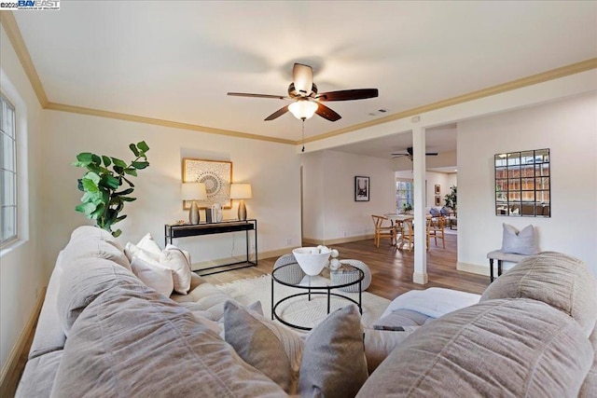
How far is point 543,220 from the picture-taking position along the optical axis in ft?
12.0

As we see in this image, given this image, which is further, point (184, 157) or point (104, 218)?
point (184, 157)

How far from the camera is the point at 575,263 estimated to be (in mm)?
1016

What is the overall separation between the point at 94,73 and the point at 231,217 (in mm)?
2907

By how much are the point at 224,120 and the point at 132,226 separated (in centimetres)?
210

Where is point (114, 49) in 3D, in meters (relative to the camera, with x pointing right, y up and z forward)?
(-1.55, 1.26, 2.28)

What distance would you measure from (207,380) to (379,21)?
230 centimetres

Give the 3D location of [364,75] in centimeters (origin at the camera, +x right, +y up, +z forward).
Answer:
(68, 127, 279)

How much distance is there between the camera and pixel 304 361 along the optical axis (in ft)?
2.51

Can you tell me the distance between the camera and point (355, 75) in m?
2.76

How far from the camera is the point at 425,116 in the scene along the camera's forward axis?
3736 mm

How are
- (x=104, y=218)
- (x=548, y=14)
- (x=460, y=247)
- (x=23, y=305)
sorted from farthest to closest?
(x=460, y=247), (x=104, y=218), (x=23, y=305), (x=548, y=14)

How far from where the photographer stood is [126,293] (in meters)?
0.77

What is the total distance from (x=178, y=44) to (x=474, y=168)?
4374 mm

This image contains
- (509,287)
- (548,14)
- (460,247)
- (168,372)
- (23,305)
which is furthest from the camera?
(460,247)

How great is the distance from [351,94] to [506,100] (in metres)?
1.96

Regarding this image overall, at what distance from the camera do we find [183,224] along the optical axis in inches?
165

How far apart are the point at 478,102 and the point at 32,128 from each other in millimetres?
5024

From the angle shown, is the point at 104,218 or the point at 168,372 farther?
the point at 104,218

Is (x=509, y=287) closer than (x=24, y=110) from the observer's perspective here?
Yes

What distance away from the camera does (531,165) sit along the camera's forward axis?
3766mm

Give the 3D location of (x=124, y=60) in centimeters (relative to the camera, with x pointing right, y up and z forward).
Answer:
(-157, 125, 244)

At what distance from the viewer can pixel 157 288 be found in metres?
1.90
